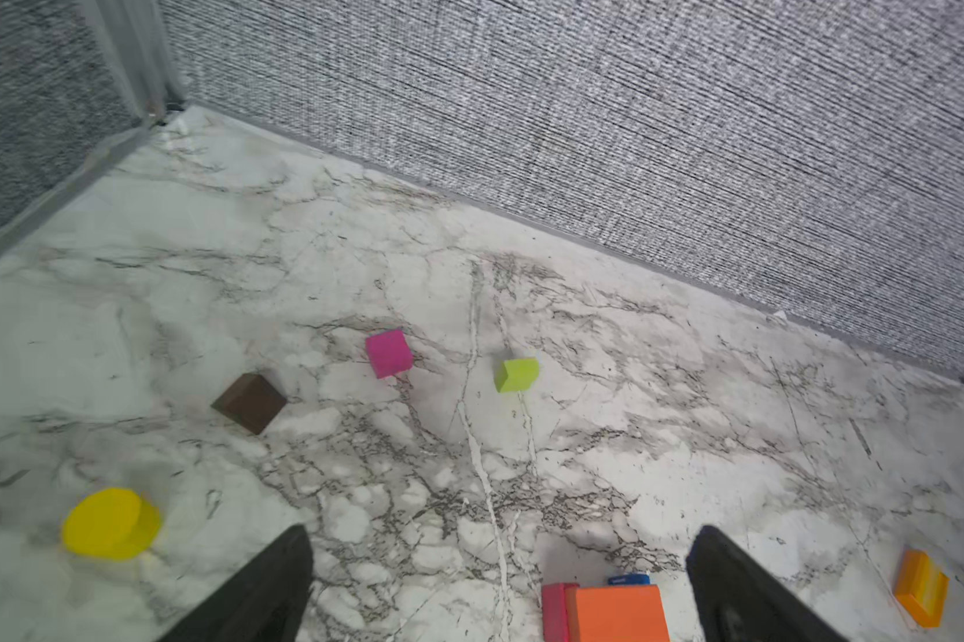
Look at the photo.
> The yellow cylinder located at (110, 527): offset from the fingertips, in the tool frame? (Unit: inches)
left 8 inches; down 3 inches; forward 3 inches
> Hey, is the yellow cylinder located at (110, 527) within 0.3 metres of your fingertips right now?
yep
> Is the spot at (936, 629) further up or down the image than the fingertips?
down
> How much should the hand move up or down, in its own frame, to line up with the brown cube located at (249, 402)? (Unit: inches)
down 3 inches
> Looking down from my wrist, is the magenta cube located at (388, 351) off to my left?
yep
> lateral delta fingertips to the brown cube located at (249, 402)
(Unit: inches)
left 7 inches
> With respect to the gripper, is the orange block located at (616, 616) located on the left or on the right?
right
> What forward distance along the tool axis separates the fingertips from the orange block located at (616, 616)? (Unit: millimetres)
72 millimetres
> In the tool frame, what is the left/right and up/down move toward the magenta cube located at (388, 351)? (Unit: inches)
left 3 inches; down 3 inches
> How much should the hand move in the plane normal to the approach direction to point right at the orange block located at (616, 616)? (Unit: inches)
right 3 inches; down 6 inches
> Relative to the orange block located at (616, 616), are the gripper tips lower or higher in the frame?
higher
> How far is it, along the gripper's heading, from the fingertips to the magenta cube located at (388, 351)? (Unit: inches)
8 inches
